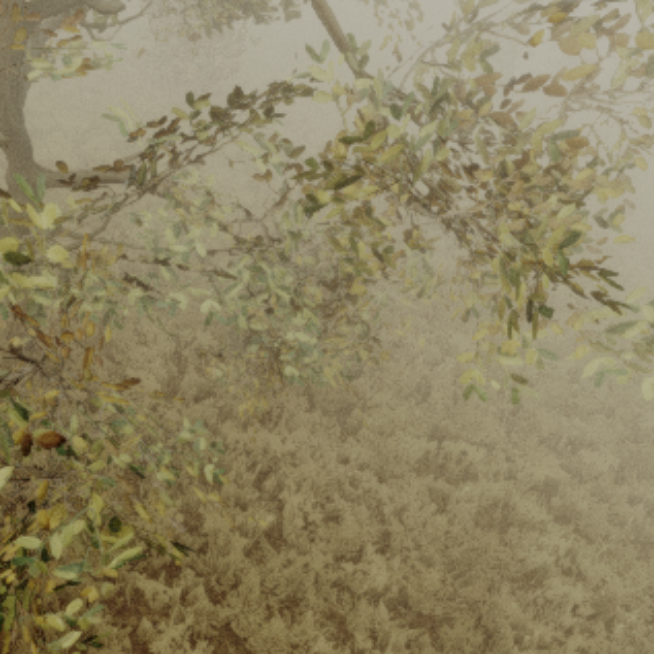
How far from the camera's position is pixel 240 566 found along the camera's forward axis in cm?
693

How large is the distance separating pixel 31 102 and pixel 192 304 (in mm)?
8460

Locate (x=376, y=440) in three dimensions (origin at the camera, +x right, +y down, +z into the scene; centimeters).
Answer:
(55, 146, 877)

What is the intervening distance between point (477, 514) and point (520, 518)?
0.52 meters

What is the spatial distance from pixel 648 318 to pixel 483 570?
175 inches

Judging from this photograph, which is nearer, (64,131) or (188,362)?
(188,362)

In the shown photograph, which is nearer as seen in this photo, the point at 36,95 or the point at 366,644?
the point at 366,644

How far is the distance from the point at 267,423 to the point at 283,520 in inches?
60.7

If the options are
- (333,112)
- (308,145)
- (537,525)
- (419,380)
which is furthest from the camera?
(333,112)

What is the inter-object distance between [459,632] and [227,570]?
238 centimetres

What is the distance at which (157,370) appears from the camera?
8.80 m

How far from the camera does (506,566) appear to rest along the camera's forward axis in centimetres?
840

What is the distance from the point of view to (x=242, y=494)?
7.80 meters

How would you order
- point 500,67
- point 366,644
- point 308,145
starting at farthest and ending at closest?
point 500,67, point 308,145, point 366,644

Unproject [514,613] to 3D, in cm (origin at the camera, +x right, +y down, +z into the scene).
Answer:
(195, 313, 772)

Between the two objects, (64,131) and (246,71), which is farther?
(246,71)

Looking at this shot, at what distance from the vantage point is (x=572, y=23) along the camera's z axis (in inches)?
207

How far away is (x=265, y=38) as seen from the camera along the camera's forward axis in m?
26.8

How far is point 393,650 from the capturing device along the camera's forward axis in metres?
7.00

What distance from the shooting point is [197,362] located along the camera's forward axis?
31.4ft

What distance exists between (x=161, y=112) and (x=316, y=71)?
14911mm
